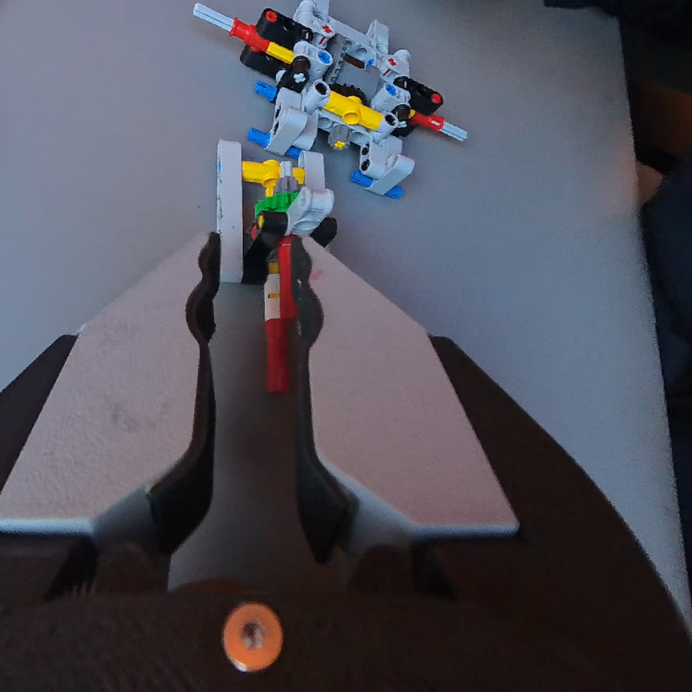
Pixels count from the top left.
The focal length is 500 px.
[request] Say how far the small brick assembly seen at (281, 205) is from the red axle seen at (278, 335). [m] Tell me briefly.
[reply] I'd say 0.042 meters.
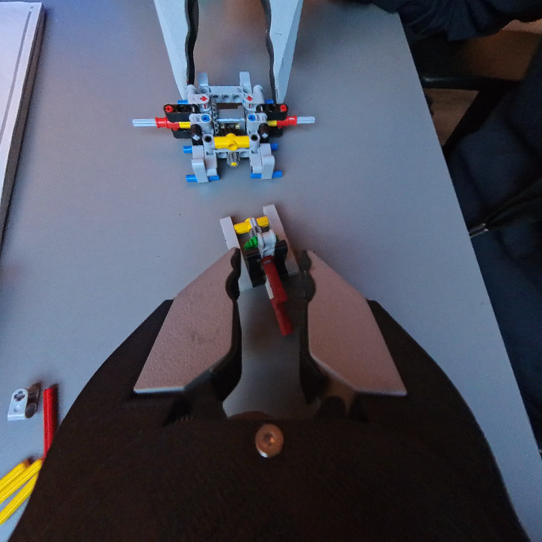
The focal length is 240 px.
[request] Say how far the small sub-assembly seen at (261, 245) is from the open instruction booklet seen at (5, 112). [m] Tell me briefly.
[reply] I'd say 0.222 meters.
